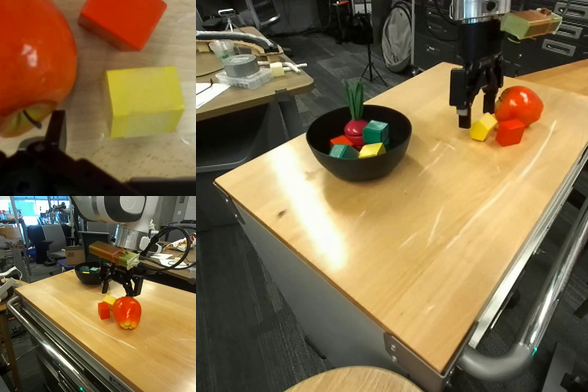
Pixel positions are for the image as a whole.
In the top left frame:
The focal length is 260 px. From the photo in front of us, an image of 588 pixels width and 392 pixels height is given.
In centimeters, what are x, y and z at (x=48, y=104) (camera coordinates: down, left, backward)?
(0.3, 2.4, -12.4)

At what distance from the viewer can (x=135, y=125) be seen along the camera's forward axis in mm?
144

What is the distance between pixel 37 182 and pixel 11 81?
0.153 ft

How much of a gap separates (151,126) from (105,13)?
6.6 cm

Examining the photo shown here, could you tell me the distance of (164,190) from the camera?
88 mm

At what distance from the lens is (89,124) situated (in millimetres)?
176

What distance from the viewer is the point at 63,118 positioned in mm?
144

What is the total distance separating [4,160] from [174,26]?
0.440 feet

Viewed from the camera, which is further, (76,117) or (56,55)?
(76,117)

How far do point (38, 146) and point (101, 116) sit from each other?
0.233 feet

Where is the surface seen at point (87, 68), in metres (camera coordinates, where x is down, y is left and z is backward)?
(-0.019, 0.007, -0.170)

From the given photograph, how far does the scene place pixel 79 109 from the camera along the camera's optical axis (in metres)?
0.17

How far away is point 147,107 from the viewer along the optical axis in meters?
0.14

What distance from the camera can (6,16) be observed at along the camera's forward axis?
3.79 inches

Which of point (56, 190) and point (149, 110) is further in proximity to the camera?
point (149, 110)

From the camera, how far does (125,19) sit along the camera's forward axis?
13.1 cm

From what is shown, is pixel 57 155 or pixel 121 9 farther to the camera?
pixel 121 9
